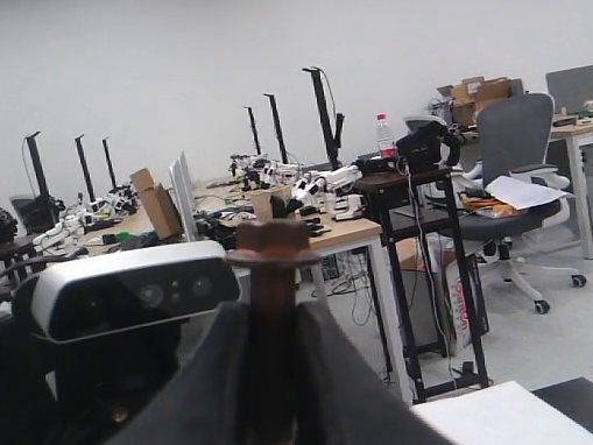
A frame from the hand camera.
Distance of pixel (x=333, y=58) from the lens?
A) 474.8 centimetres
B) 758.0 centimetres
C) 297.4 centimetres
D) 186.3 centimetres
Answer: A) 474.8 centimetres
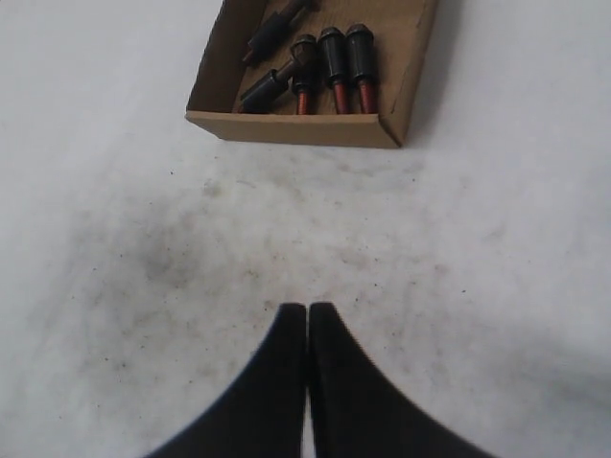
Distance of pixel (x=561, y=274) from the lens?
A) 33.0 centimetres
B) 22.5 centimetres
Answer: B) 22.5 centimetres
